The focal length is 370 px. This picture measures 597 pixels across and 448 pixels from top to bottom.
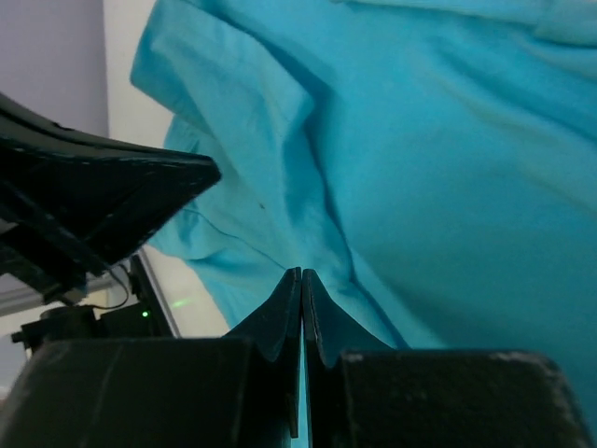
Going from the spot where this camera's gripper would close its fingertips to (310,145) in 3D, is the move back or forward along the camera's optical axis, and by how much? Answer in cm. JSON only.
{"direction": "forward", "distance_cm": 2.0}

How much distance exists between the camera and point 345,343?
75mm

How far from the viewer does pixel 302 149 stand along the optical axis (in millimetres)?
166

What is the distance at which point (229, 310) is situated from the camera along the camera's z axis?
0.290 m

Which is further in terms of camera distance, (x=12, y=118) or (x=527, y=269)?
(x=12, y=118)

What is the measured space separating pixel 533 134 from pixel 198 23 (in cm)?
17.3

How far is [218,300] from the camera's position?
0.994 ft

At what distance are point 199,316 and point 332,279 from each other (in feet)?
0.809

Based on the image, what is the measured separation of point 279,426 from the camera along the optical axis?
61mm

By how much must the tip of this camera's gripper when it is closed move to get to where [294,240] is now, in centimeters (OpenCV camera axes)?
(-0.4, -1.3, 2.7)

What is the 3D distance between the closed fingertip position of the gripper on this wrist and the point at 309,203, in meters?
0.035

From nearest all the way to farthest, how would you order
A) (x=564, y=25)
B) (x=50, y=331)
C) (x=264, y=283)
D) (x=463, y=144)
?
(x=564, y=25) < (x=463, y=144) < (x=264, y=283) < (x=50, y=331)

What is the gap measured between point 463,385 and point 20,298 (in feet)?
2.813

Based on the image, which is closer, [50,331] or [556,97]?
[556,97]

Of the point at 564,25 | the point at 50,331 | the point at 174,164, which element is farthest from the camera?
the point at 50,331

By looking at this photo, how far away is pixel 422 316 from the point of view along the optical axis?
140mm

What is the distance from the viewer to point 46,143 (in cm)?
16.3

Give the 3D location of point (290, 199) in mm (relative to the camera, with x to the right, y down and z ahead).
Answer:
(-7, -14, 167)

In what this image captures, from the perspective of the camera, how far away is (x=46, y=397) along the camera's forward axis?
3.0 centimetres

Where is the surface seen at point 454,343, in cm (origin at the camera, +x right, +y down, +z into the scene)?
(5.3, 4.0, 13.0)

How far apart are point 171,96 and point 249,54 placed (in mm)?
63

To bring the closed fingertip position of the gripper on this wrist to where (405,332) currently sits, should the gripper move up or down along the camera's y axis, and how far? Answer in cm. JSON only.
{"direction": "down", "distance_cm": 2.4}

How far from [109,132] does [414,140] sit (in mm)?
560

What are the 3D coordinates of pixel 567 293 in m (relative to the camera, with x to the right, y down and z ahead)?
(0.071, 0.017, 0.098)

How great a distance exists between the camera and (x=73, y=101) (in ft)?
1.717

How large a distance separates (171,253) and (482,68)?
0.278 metres

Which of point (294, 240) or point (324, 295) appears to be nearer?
point (324, 295)
